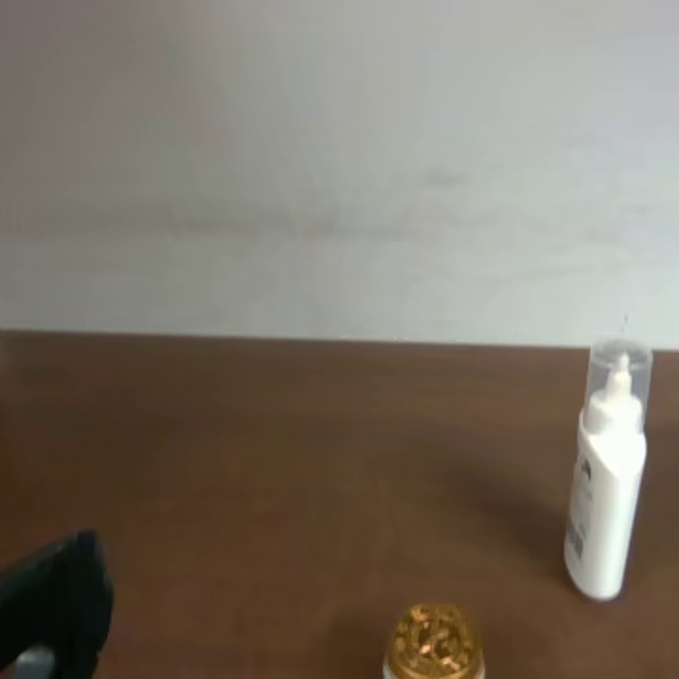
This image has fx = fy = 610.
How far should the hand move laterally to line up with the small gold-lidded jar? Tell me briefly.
0.01 m to the right or so.
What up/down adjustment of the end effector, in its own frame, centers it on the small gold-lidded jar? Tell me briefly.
Estimate: 0.16 m down.
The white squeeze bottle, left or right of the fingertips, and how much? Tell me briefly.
About 0.10 m to the right, I think.
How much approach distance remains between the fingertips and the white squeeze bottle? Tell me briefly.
0.18 m ahead.
